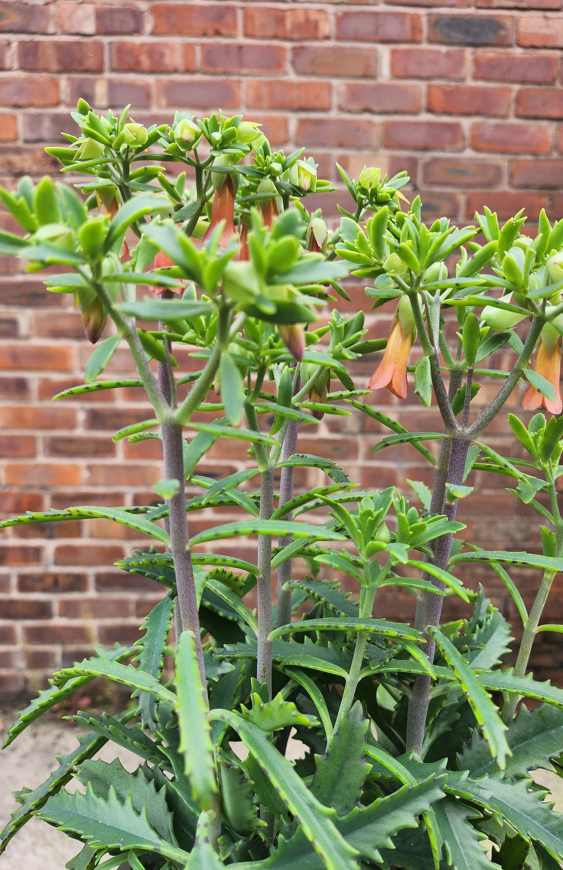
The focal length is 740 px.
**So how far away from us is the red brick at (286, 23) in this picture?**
That's 1.849 meters.

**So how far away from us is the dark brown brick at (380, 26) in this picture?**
That's 1.866 meters.

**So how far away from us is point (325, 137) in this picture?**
That's 1.919 meters.

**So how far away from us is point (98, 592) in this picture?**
That's 2.150 meters.

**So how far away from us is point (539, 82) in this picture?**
That's 1.906 meters.

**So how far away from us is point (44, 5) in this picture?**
That's 1.835 meters.

